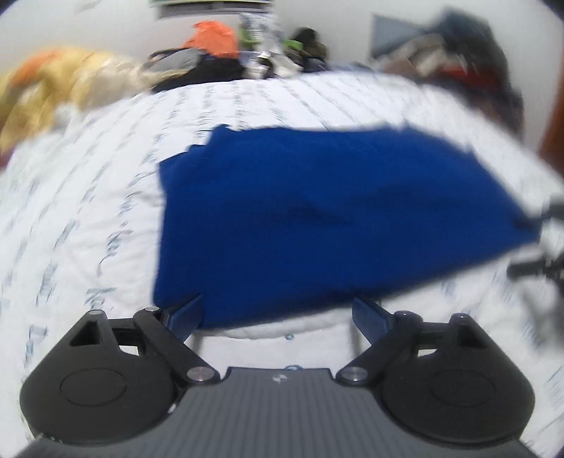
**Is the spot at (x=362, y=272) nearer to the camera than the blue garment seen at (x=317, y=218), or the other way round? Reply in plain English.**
The spot at (x=362, y=272) is closer to the camera.

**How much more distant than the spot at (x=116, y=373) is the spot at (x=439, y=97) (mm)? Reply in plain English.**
651 mm farther.

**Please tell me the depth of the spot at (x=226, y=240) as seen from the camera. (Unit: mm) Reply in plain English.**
Maybe 195 mm.

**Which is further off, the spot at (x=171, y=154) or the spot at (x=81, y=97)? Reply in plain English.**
Looks like the spot at (x=81, y=97).

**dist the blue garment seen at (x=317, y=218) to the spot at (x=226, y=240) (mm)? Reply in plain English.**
I get 75 mm.

